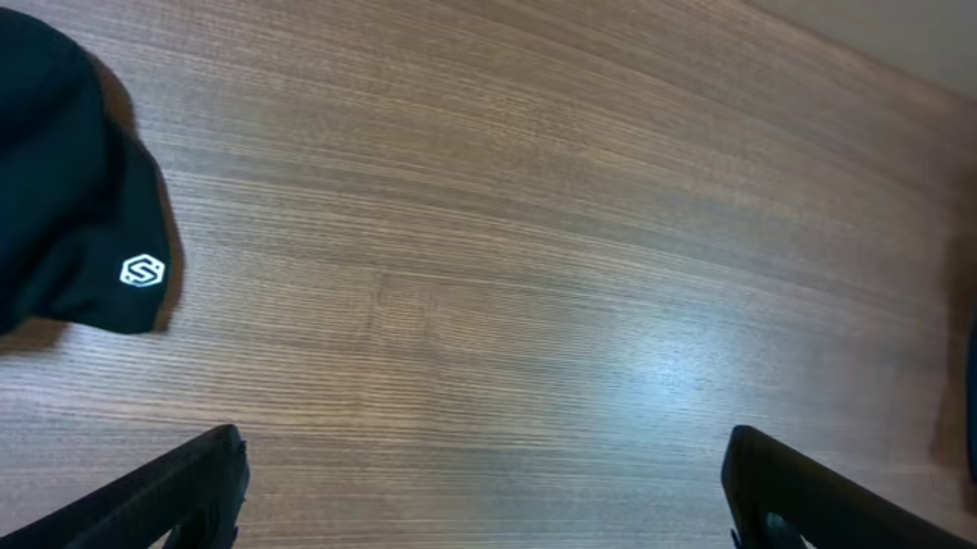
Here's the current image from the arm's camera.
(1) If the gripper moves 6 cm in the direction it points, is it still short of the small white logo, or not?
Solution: yes
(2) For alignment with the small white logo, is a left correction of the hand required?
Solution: yes
